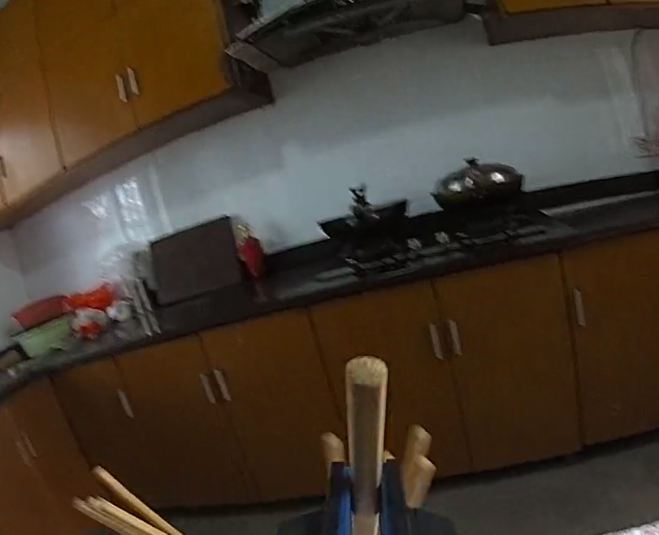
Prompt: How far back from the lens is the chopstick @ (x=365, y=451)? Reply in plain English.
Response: The chopstick @ (x=365, y=451) has a depth from the camera of 0.10 m.

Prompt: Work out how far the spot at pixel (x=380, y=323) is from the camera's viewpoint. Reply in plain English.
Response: The distance between the lens and the spot at pixel (x=380, y=323) is 1.48 m.

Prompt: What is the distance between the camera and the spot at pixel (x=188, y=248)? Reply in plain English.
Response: The scene depth at the spot at pixel (x=188, y=248) is 2.14 m.

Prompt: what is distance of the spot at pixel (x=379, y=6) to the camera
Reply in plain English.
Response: The scene depth at the spot at pixel (x=379, y=6) is 1.50 m.

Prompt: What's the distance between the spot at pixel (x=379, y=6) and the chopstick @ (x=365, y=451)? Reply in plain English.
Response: As the crow flies, the spot at pixel (x=379, y=6) to the chopstick @ (x=365, y=451) is 1.68 m.

